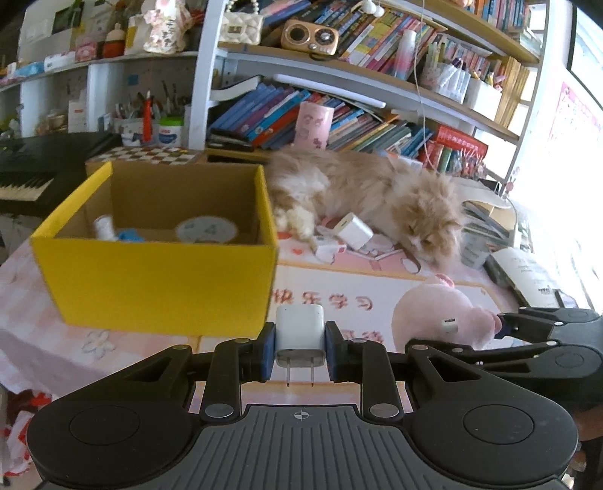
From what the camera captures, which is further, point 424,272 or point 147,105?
point 147,105

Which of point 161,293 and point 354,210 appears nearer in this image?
point 161,293

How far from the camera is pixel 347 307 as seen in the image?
35.8 centimetres

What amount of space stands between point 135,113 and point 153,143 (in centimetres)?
16.4

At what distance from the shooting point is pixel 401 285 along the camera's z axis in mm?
425

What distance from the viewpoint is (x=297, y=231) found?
0.460m

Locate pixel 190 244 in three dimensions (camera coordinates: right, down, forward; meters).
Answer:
(-0.087, -0.012, 0.204)

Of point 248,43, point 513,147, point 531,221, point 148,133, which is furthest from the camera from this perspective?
point 531,221

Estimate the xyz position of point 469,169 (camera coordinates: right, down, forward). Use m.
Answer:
(0.506, -0.274, 0.719)

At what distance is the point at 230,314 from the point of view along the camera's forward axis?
260 millimetres

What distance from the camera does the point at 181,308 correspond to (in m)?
0.242

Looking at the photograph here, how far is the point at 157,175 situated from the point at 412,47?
2.232 feet

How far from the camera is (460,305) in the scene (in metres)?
0.179

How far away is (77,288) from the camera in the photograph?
0.203 m

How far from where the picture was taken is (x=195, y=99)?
1.866 ft

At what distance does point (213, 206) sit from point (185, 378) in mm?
357

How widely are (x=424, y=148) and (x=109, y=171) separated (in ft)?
2.622

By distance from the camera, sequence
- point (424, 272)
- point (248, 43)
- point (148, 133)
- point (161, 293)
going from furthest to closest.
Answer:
point (148, 133)
point (248, 43)
point (424, 272)
point (161, 293)

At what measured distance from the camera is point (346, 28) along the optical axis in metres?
0.546

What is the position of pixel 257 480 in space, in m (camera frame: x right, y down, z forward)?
(-0.008, 0.040, 0.039)

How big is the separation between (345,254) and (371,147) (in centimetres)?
43.4

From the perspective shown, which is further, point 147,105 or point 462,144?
point 462,144

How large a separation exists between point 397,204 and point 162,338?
45.5cm
